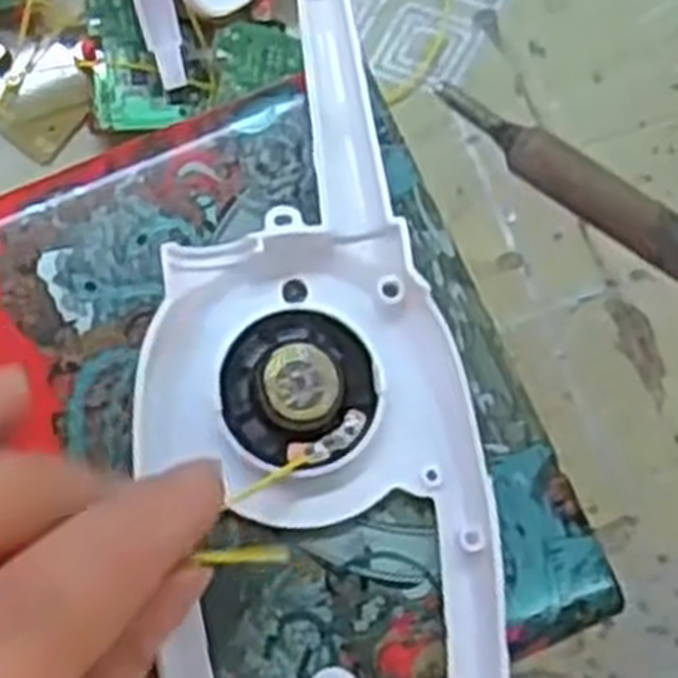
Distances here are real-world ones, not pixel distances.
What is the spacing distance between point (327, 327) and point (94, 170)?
5.6cm

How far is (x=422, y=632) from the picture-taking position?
0.725 feet

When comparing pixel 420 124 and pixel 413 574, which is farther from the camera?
pixel 420 124

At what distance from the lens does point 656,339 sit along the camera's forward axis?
327 millimetres

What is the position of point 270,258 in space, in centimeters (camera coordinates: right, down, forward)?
(-1.3, -1.5, 22.3)

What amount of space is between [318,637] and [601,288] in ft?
0.48

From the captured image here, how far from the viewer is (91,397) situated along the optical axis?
0.22 metres

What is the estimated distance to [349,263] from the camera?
223mm

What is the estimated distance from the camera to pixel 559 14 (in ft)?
1.11

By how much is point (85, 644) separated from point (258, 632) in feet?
0.22

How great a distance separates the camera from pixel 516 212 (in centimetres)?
32.9

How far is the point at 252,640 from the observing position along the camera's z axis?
0.22 m

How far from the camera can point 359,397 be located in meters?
0.22

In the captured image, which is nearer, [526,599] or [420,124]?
[526,599]

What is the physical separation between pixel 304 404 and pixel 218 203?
4.5 cm

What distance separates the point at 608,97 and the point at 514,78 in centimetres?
2.7

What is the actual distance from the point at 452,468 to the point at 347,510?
0.02 meters

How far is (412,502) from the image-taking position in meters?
0.22

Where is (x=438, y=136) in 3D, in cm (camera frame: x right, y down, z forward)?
(2.8, -5.7, 33.1)

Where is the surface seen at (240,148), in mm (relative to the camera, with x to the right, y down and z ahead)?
(-19, -37, 230)
